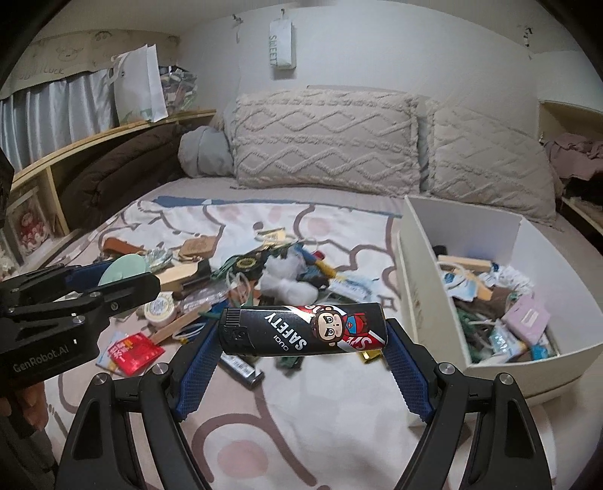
### From where this photo was taken, how far away is point (335, 323)? No need to be exact. Don't use digits.
ten centimetres

### From where this photo was taken, how far away is point (452, 275)? No need to be exact. Don't use digits.
twenty-seven centimetres

### From where this photo was taken, how far away is point (273, 452)? No need to be exact. Don't use digits.
fifteen centimetres

### From where this photo was taken, how far away is point (129, 306)? No need to be exact. Don't use digits.
ten centimetres

### From where this photo was taken, how far away is point (305, 432)? No need to be exact. Don't use digits.
seventeen centimetres

